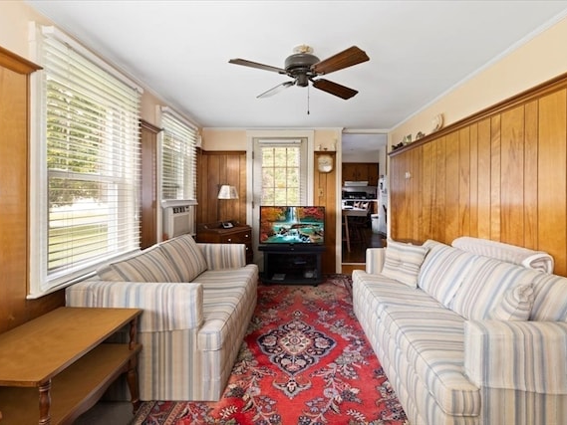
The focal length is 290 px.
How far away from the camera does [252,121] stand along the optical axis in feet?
14.6

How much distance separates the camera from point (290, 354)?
2.43m

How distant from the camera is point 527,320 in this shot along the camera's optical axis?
4.76 ft

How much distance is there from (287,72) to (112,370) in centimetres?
224

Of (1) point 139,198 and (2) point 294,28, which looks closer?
(2) point 294,28

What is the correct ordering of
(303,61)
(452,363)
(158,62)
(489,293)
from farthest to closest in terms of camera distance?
(158,62), (303,61), (489,293), (452,363)

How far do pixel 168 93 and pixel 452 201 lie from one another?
326 centimetres

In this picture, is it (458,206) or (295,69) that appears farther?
(458,206)

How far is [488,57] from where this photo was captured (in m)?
2.31

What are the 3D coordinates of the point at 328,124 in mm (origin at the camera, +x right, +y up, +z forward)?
(718, 1392, 4621)

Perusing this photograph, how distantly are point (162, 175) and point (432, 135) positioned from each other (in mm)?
3174

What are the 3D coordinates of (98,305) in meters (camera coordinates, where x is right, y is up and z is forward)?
(-1.19, -0.60, 1.93)

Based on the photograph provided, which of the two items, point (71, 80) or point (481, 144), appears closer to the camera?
point (71, 80)

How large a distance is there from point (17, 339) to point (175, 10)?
202cm

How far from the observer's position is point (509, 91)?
2192 mm

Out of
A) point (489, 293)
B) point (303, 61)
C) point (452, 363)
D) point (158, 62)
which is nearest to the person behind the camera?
point (452, 363)

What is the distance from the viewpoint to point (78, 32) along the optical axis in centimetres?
209

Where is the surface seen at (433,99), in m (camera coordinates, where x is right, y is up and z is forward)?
(1.75, 1.32, 3.34)

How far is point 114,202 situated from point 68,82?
95 centimetres

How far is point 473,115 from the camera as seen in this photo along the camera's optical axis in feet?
8.40

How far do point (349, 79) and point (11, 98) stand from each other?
2.51 m

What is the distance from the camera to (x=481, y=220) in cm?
251

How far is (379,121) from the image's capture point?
4460mm
